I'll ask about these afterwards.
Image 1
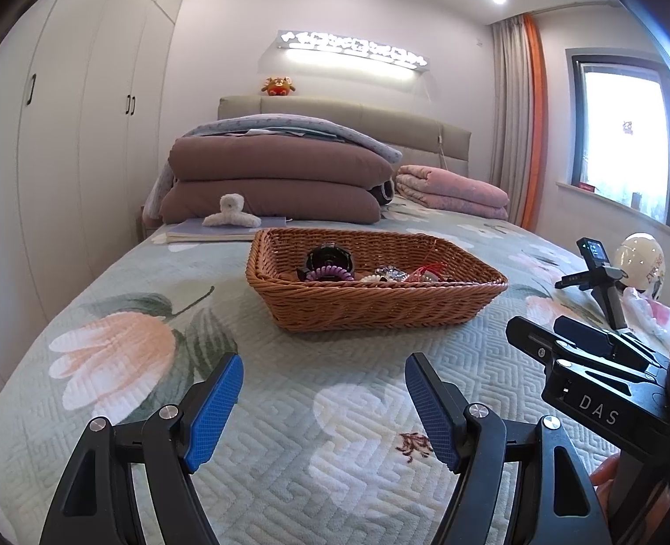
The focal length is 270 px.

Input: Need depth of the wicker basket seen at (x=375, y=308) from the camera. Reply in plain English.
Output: I'd say 24.8 cm.
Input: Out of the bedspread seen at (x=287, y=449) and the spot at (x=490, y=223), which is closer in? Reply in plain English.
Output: The bedspread seen at (x=287, y=449), I think.
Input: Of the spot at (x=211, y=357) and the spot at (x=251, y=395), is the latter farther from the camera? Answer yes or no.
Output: No
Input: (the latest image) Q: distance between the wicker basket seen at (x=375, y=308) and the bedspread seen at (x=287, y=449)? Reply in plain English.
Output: My estimate is 14.7 cm.
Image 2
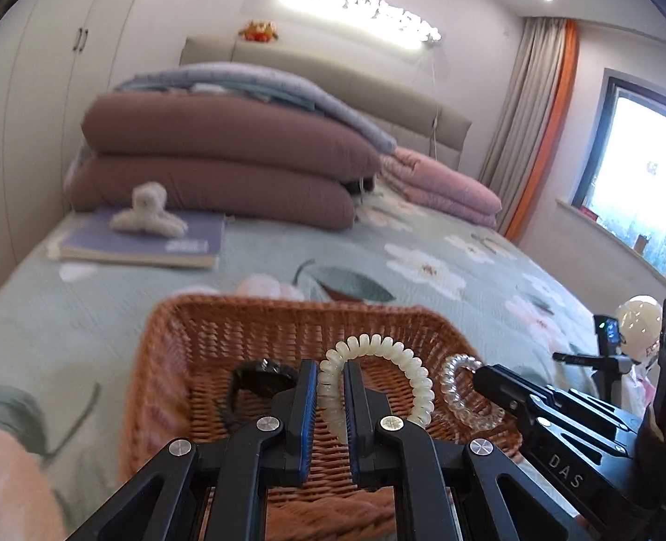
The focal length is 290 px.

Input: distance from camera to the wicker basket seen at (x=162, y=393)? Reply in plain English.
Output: The camera is 14.8 cm from the wicker basket seen at (x=162, y=393).
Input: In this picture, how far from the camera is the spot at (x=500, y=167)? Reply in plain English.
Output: Roughly 193.2 cm from the viewpoint.
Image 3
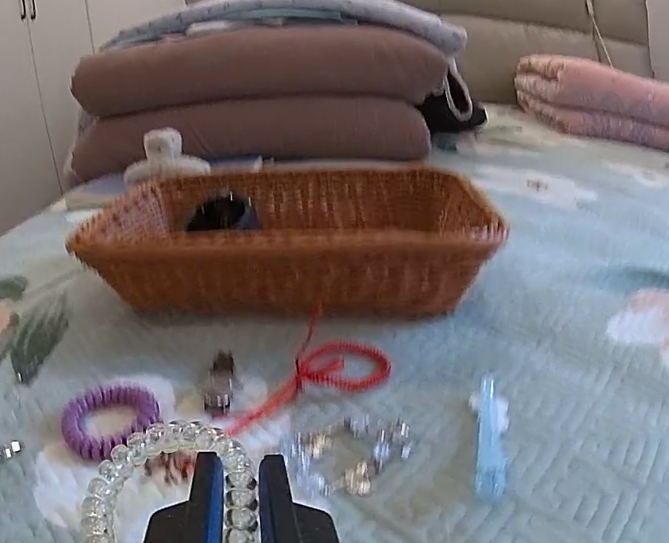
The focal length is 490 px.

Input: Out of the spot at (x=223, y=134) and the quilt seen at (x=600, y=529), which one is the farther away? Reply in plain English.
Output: The spot at (x=223, y=134) is further away.
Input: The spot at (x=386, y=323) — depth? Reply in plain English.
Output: It's roughly 31.1 cm from the lens.
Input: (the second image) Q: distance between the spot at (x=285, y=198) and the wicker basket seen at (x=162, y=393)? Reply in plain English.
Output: They're about 45.5 cm apart.
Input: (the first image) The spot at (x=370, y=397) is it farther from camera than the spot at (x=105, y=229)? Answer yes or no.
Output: No
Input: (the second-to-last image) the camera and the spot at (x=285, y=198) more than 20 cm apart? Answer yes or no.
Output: Yes
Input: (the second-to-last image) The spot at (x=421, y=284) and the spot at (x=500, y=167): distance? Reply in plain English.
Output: The distance is about 204.2 cm.
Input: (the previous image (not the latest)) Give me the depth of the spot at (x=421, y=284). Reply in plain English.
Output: 51.2 cm.
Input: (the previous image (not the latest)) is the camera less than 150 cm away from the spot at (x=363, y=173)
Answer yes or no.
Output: Yes
